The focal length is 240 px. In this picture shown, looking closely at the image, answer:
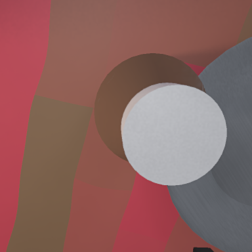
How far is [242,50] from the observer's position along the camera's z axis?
19.2cm

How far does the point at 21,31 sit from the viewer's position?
0.647 feet

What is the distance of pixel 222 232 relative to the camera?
0.230 meters

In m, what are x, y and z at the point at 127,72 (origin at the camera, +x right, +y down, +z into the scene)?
(0.001, -0.022, 0.100)

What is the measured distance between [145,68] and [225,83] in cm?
12.9

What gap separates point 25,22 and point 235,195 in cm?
24.2

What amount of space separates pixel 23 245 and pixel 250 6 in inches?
11.82

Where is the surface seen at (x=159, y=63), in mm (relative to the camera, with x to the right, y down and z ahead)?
(13, -26, 100)

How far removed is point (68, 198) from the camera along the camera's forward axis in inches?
9.14

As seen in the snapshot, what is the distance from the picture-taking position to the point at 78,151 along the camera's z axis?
22.2 centimetres

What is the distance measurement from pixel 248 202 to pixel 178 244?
79mm

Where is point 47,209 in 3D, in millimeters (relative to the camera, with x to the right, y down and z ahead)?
(-77, 81, 234)

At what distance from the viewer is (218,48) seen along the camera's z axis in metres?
0.209

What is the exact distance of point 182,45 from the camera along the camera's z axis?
20.7 centimetres

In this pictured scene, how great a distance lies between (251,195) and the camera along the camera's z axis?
23.7 centimetres

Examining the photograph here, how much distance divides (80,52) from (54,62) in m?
0.024

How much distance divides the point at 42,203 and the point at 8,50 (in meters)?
0.143

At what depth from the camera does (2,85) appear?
206 millimetres
